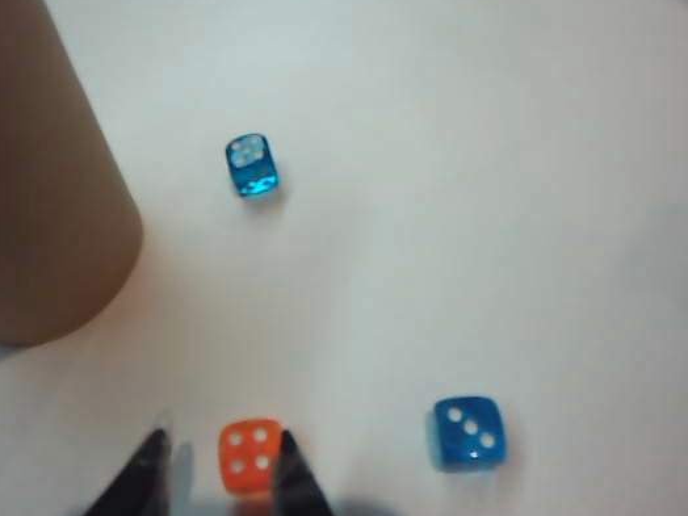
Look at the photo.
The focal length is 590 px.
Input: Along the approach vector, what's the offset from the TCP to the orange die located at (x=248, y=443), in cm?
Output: Roughly 1.4 cm ahead of the tips.
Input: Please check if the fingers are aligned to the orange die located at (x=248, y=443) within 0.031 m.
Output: Yep
